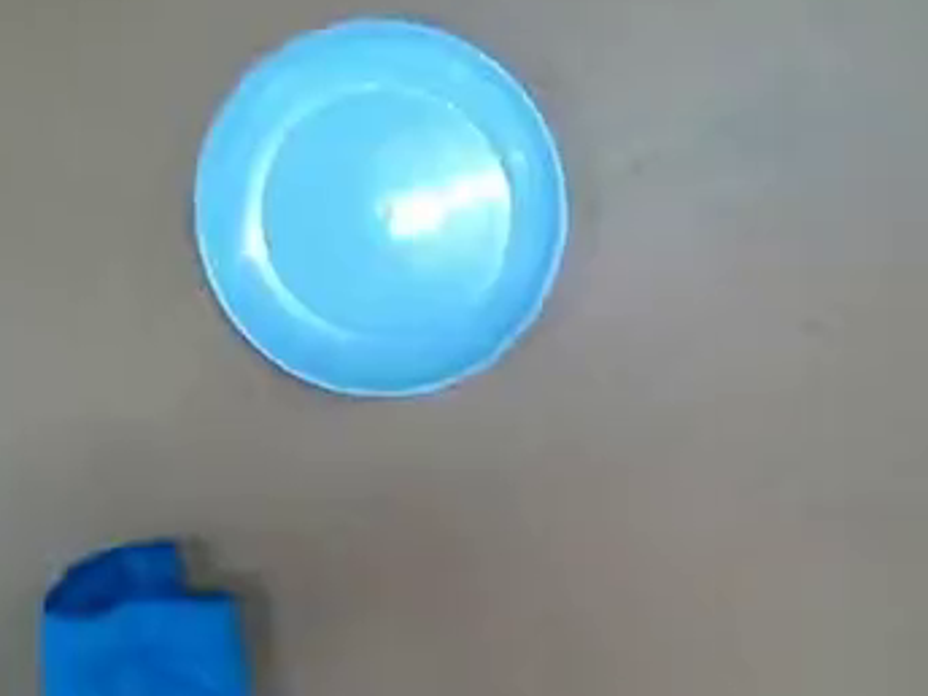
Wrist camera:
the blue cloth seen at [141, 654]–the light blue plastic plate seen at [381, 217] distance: 27.6 centimetres.
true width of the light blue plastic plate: 19.7 centimetres.
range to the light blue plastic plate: 57.1 centimetres.
